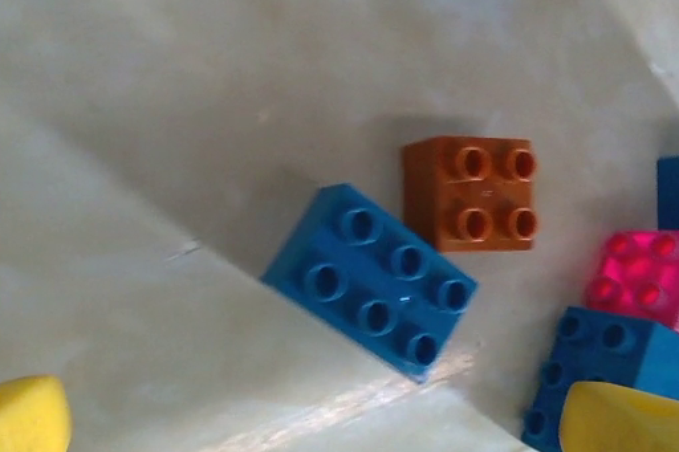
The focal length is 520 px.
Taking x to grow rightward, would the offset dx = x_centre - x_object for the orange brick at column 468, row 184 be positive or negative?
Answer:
negative
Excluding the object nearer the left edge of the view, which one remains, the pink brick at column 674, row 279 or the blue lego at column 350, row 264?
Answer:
the pink brick
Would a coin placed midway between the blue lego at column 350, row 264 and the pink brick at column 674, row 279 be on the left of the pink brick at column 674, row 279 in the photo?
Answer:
yes
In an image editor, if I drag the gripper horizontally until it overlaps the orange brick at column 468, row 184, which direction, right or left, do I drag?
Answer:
right
